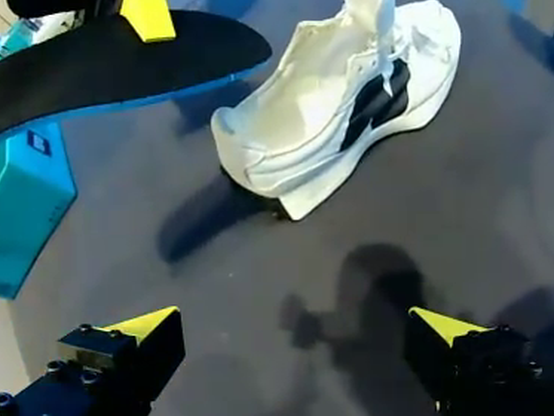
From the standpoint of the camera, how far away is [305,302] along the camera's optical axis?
273mm

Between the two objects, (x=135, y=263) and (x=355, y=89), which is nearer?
(x=355, y=89)

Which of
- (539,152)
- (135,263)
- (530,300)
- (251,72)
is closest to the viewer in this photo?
(251,72)

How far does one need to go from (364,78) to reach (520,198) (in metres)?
0.185

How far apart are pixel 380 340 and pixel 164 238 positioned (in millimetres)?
254

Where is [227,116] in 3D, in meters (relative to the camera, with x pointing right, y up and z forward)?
(-0.036, 0.065, 0.216)

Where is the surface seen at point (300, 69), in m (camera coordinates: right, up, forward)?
(0.020, 0.120, 0.253)

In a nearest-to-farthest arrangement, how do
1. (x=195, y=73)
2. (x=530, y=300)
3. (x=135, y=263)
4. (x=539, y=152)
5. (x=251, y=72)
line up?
(x=195, y=73)
(x=251, y=72)
(x=530, y=300)
(x=539, y=152)
(x=135, y=263)

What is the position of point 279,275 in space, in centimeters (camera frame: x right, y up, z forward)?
(0.2, -6.3, 28.8)

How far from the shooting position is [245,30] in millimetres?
193

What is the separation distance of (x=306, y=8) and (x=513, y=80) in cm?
29.7

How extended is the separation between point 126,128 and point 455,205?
17.69 inches

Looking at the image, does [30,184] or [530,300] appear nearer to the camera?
[530,300]

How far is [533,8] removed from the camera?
0.414m

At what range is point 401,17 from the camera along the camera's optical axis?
209 millimetres

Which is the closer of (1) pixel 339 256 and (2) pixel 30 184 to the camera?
(1) pixel 339 256

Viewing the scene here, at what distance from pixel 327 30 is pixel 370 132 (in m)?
0.097

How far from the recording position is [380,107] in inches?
9.36

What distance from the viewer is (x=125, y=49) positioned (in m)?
0.133

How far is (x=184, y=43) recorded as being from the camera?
155 millimetres

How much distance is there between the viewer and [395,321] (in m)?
0.241

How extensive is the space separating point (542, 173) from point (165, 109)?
472 millimetres

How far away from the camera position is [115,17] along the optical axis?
144 mm
